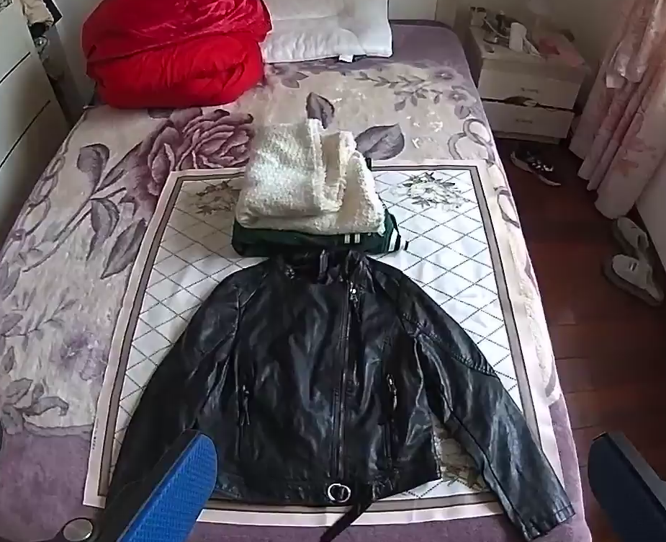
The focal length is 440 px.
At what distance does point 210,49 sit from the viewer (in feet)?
4.82

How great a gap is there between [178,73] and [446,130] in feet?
3.20

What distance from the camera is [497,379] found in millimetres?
819

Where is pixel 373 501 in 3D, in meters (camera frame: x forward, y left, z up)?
(0.691, -0.061, -0.391)

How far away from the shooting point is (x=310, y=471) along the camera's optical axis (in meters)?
0.73

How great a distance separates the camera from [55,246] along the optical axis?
1191mm

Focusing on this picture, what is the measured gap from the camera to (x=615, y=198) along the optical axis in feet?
5.70

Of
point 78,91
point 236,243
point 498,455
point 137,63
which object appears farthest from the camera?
point 78,91

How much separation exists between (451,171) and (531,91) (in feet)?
3.64

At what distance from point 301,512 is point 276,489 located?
0.06 m

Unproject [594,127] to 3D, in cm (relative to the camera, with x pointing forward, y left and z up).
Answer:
(184.0, -123.9, 73.6)

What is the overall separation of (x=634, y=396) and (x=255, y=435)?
50.46 inches

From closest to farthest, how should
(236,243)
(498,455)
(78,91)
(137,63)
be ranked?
(498,455)
(236,243)
(137,63)
(78,91)

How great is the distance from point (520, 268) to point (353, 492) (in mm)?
644

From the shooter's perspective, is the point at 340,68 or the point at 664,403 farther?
the point at 340,68

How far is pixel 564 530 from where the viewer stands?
0.61m

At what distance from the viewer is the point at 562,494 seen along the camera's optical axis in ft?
2.12

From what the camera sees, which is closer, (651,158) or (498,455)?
(498,455)

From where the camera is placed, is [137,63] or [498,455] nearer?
[498,455]

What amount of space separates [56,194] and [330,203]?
1.07 metres

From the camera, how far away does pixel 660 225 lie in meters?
1.55

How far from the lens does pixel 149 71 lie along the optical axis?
1465 millimetres

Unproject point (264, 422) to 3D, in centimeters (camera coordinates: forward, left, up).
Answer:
(79.8, 13.3, -27.8)
